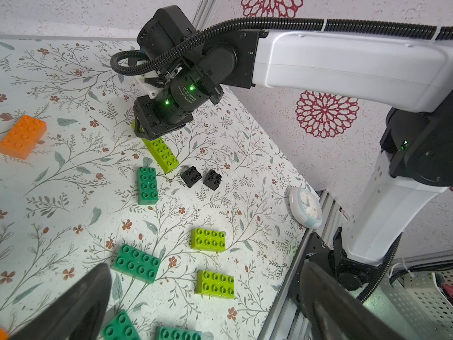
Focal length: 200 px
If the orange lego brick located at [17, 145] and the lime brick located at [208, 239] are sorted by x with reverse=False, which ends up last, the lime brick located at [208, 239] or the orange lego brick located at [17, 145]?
the lime brick
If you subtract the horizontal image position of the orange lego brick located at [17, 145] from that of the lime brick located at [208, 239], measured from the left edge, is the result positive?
yes
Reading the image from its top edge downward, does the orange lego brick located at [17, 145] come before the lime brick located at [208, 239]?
yes
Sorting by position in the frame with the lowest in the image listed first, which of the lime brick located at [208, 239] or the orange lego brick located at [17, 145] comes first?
the lime brick
